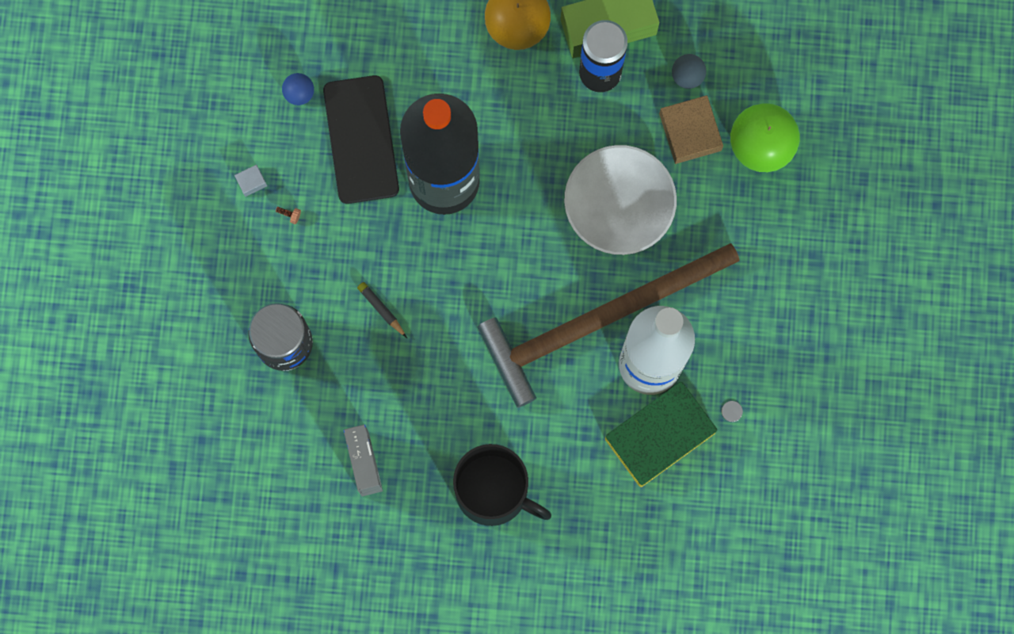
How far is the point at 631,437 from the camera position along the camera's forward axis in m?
2.541

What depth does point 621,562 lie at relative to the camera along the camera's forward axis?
2.541 metres

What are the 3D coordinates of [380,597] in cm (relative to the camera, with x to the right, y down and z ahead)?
(-15.1, 33.5, 253.3)

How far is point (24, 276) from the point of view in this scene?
260.0 cm

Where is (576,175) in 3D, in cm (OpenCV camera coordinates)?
(8.5, -17.3, 259.7)

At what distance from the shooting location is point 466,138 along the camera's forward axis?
2375 millimetres

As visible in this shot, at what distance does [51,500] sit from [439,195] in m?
0.595

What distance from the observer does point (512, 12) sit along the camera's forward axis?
2583 mm

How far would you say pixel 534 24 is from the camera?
2589mm

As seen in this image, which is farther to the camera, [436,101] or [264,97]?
[264,97]

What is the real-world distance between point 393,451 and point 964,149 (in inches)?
31.50

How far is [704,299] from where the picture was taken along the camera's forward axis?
8.523 ft

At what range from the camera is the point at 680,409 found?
2547mm

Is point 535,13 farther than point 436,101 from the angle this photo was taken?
Yes

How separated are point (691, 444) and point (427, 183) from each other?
1.465ft

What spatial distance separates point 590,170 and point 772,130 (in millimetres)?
229
